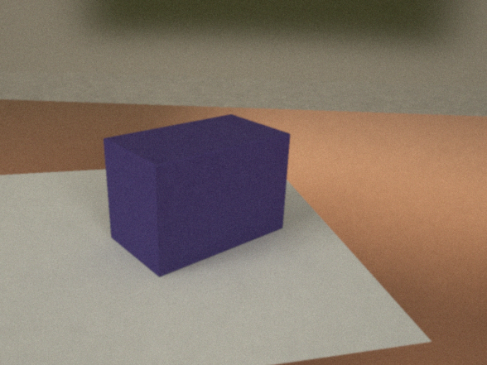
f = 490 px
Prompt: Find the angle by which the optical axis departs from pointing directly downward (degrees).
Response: 68°.

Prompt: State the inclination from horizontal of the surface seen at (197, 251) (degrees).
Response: 90°.

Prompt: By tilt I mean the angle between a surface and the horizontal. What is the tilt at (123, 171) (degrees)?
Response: 90°.

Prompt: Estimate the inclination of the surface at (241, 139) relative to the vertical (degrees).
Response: 90°.

